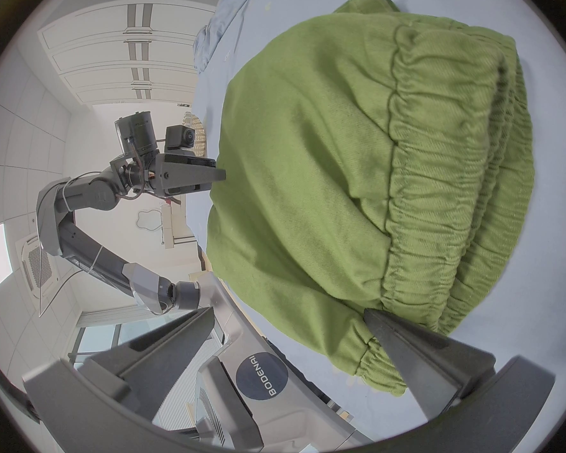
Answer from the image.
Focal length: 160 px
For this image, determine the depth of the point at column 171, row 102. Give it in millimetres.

1600 millimetres

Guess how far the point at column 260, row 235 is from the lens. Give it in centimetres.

13.1 centimetres

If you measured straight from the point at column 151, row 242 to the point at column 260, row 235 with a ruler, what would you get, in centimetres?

361.5 centimetres

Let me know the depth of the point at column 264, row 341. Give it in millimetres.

253 millimetres

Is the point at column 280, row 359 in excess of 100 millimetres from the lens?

yes

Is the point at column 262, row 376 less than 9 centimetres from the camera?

no

